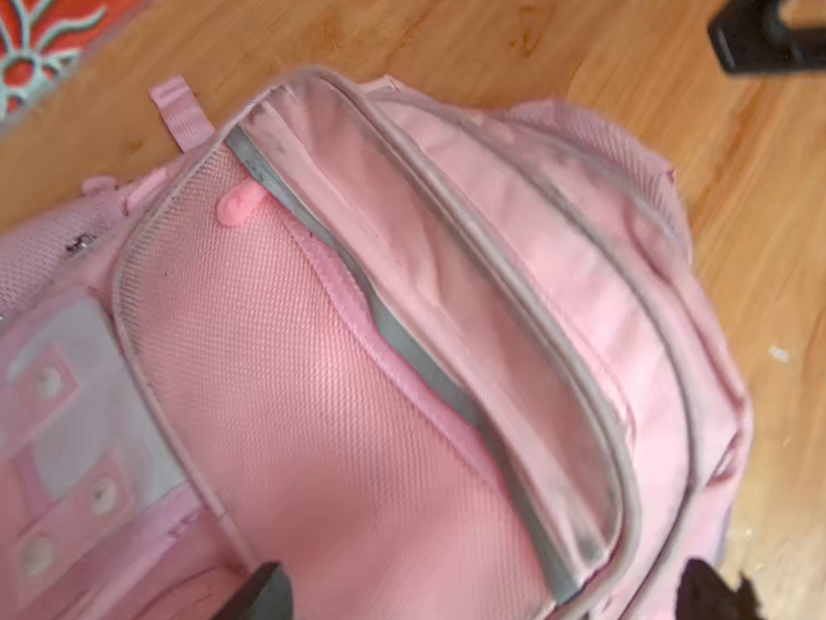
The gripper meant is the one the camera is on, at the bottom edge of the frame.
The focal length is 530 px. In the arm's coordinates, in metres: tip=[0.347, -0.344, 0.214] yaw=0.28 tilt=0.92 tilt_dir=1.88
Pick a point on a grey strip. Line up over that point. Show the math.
Grey strip: at (399, 338)
Where the gripper would land: (485, 578)
Offset right in the picture: about -0.031 m
Offset up in the picture: about 0.077 m
Picture right, in the arm's axes = (cos(yaw), sin(yaw)) = (cos(0.28), sin(0.28)) = (0.961, 0.276)
Picture up, in the arm's axes = (-sin(yaw), cos(yaw)) = (-0.276, 0.961)
Move = offset right * picture right + offset up * picture up = -0.031 * (0.961, 0.276) + 0.077 * (-0.276, 0.961) = (-0.051, 0.065) m
Target = tip + move = (0.347, -0.344) + (-0.051, 0.065) = (0.296, -0.279) m
Length of the move = sqrt((-0.051)^2 + 0.065^2) = 0.083 m
Lined up already (within 0.02 m)? 0.083 >= 0.02, so no
